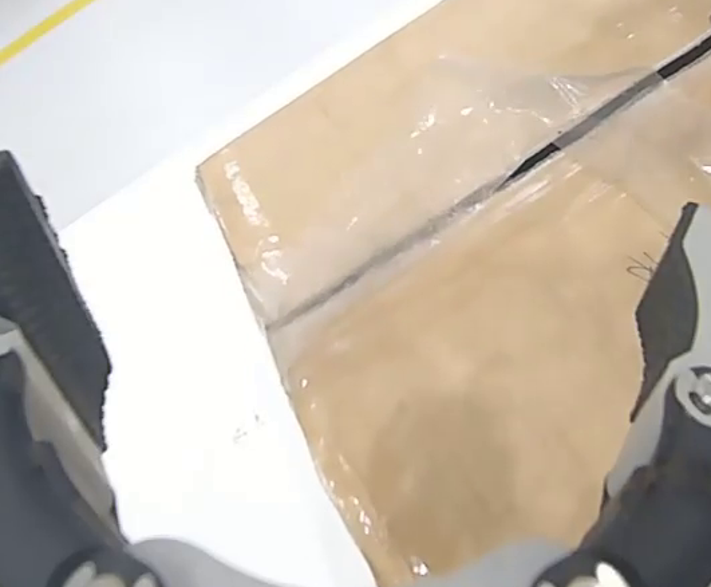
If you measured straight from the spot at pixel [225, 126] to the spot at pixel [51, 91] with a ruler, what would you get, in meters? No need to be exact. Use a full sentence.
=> The spot at pixel [51, 91] lies at a distance from the spot at pixel [225, 126] of about 1.56m.
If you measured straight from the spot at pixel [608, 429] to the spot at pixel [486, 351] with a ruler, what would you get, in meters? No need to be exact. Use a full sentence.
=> The spot at pixel [486, 351] lies at a distance from the spot at pixel [608, 429] of about 0.05m.
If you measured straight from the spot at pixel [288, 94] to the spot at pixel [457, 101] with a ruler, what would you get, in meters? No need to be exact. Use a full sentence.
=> The spot at pixel [457, 101] lies at a distance from the spot at pixel [288, 94] of about 0.31m.
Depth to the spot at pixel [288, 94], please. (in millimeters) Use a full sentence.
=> From the viewpoint of this photo, the spot at pixel [288, 94] is 558mm away.
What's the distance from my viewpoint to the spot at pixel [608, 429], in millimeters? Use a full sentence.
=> The spot at pixel [608, 429] appears at a camera distance of 206mm.
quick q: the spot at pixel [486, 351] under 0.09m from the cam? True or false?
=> False.
